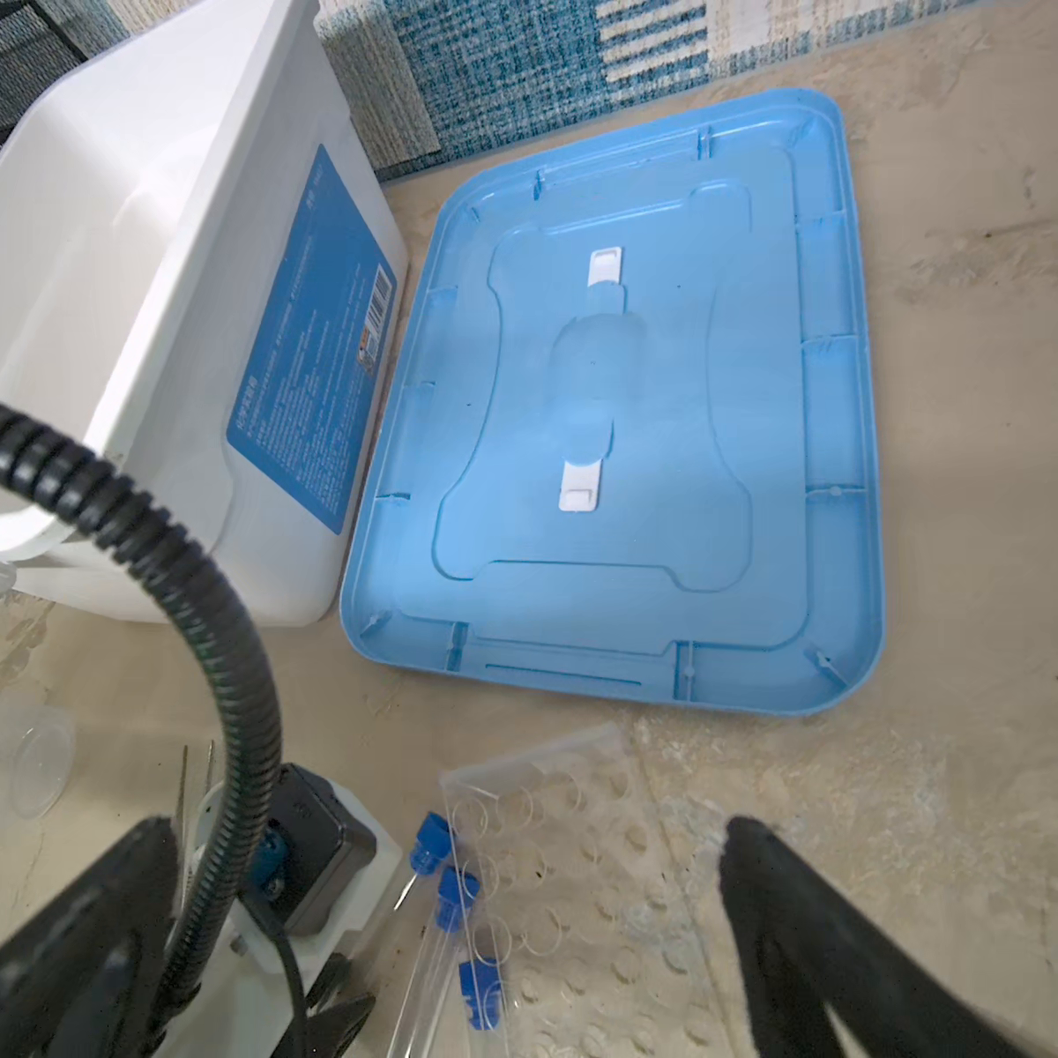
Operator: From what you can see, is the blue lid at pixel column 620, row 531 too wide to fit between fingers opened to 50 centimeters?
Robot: no
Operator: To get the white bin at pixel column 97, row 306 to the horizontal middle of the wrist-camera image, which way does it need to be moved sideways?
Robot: right
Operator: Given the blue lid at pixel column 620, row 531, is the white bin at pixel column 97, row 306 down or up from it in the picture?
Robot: up
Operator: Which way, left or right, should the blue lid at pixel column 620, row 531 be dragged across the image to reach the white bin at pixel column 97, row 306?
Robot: left
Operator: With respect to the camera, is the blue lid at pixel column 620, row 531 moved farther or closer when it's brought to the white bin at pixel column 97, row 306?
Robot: farther
